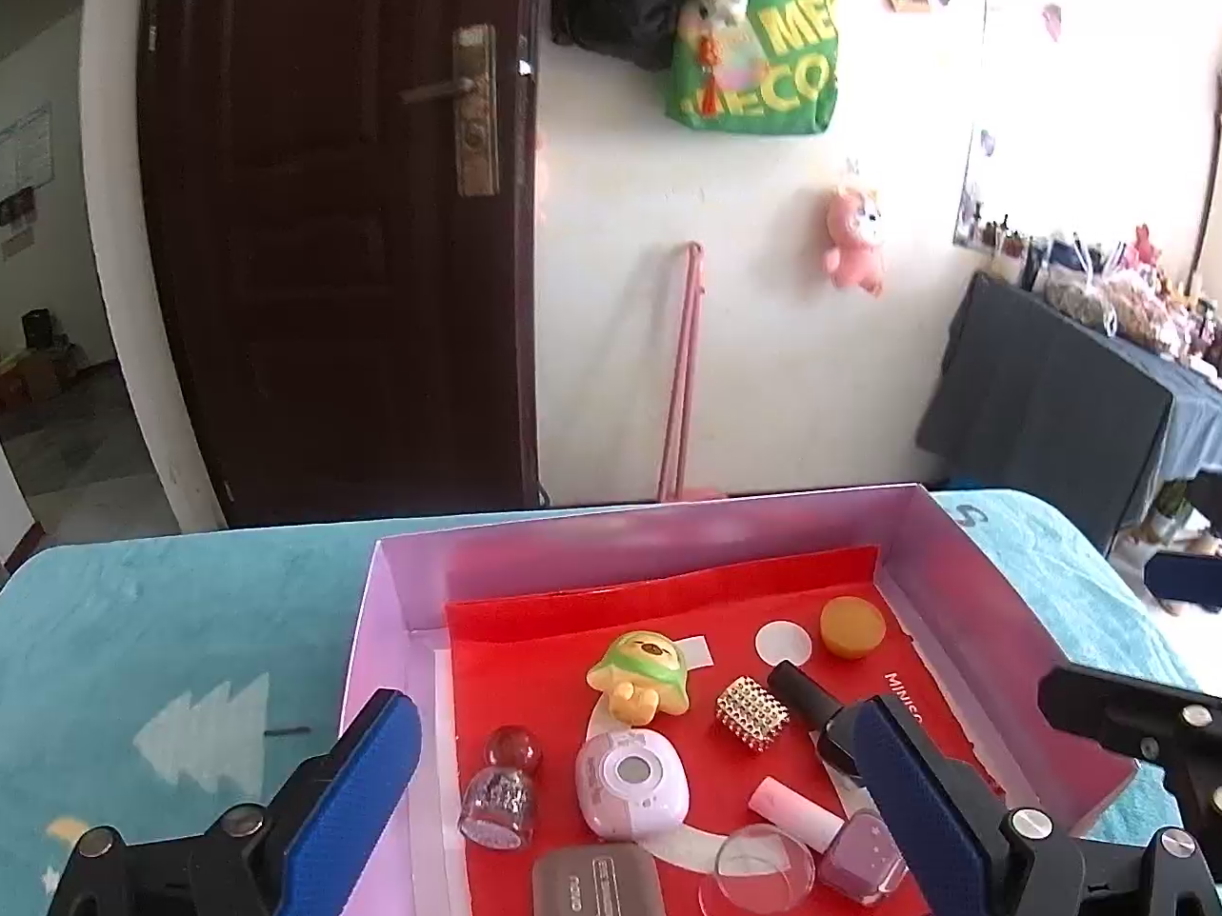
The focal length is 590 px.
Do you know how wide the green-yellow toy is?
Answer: ~4.0 centimetres.
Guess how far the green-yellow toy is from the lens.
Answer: ~24.9 centimetres.
